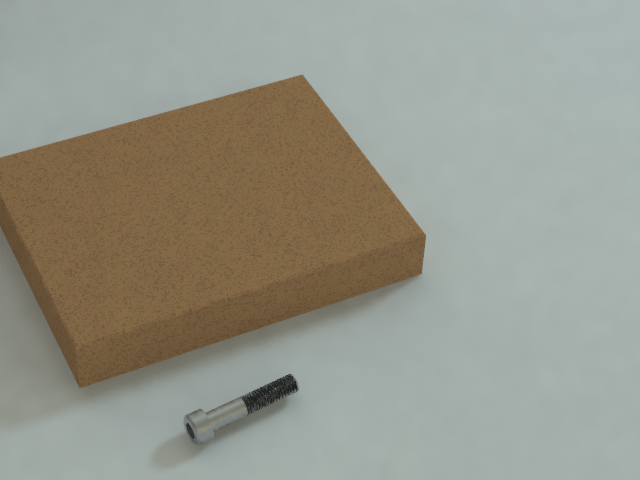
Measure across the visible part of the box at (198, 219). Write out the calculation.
True size ≈ 15.4 cm
Edge pixels: (25, 277), (369, 163)
Size in pixels = √((369 − 25)² + (277 − 163)²) = 362 px
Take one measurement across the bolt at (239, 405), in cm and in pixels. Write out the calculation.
True size ≈ 4.7 cm
Edge pixels: (187, 432), (295, 378)
Size in pixels = √((295 − 187)² + (432 − 378)²) = 121 px
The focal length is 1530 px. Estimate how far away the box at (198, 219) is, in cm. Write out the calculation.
Depth = focal length × true size ÷ size in pixels = 1530 × 15.4 ÷ 362 = 65.1 cm
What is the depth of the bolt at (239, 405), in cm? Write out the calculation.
Depth = focal length × true size ÷ size in pixels = 1530 × 4.7 ÷ 121 = 59.4 cm
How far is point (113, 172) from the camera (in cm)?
65.0
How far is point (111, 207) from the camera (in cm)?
63.5
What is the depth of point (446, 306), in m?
0.634
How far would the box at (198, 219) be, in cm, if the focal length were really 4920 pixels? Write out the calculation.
Depth = focal length × true size ÷ size in pixels = 4920 × 15.4 ÷ 362 = 209.3 cm
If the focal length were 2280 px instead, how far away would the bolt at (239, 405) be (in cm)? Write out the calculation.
Depth = focal length × true size ÷ size in pixels = 2280 × 4.7 ÷ 121 = 88.6 cm
